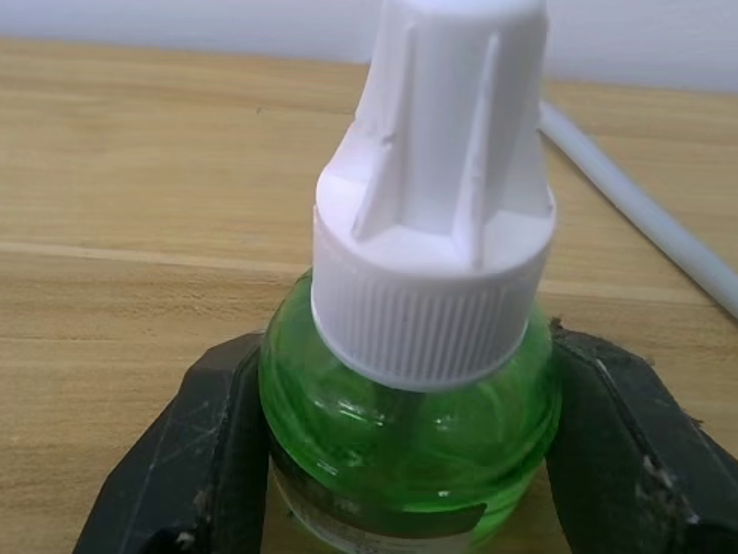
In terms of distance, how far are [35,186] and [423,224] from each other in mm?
121

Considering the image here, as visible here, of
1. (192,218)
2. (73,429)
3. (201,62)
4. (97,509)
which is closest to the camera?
(97,509)

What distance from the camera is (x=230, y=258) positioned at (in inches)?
5.03

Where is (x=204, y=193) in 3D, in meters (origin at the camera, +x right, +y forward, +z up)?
(-0.039, 0.143, 0.020)

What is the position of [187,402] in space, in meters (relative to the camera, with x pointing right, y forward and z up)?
(-0.021, 0.069, -0.015)

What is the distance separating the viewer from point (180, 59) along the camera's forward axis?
0.193 metres

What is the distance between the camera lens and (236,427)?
68 millimetres

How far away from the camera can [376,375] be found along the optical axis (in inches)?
2.59

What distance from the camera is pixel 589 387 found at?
75 mm

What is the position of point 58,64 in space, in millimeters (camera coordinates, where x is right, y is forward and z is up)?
(-99, 188, 68)

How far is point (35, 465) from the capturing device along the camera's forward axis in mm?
92

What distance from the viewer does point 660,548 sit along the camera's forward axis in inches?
2.43

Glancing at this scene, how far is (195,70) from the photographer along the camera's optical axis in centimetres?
18.9

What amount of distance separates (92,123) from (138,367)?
0.298ft

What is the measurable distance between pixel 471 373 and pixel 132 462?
3.7 centimetres

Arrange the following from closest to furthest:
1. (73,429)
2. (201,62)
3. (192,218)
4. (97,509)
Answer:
(97,509) < (73,429) < (192,218) < (201,62)

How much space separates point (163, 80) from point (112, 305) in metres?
0.095

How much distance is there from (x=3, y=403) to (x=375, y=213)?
0.081 meters

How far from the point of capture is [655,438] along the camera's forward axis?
0.065 meters

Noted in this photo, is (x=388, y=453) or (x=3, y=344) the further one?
(x=3, y=344)

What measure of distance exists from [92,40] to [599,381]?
0.696 ft

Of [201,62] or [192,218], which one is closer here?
[192,218]

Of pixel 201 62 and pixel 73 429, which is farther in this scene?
pixel 201 62
